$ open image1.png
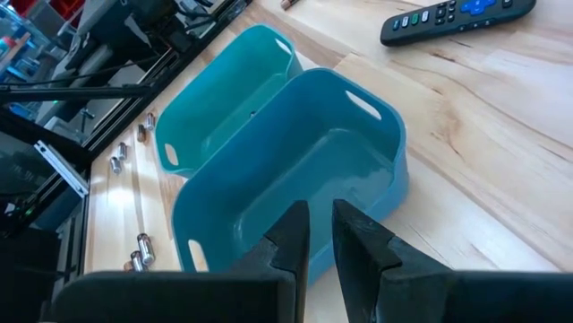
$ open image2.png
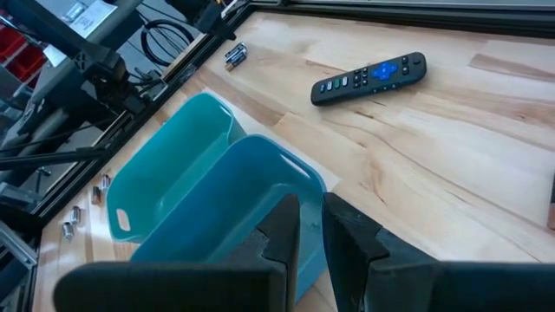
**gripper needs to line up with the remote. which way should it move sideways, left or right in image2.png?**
Right

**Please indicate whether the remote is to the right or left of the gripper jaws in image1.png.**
Right

